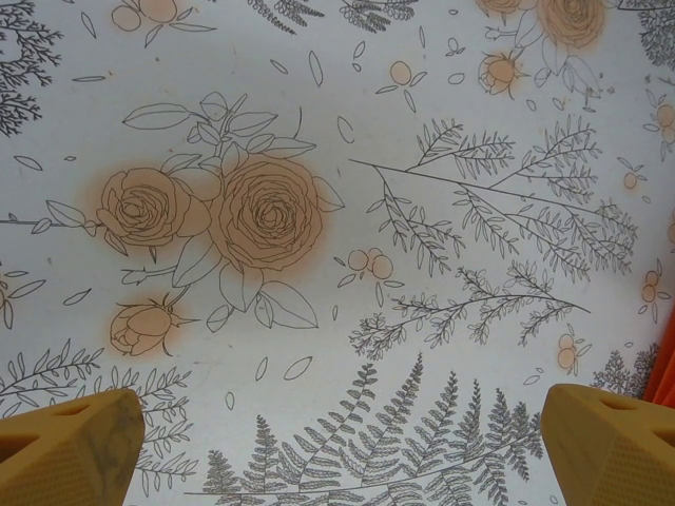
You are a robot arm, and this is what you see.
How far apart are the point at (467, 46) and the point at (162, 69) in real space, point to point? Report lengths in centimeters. 12.2 centimeters
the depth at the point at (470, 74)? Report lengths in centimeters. 17.5 centimeters
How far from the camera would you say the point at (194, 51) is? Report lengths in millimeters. 140 millimeters
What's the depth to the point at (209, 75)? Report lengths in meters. 0.142 meters
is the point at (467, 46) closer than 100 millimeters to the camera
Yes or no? No
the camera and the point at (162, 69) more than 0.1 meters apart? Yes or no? Yes
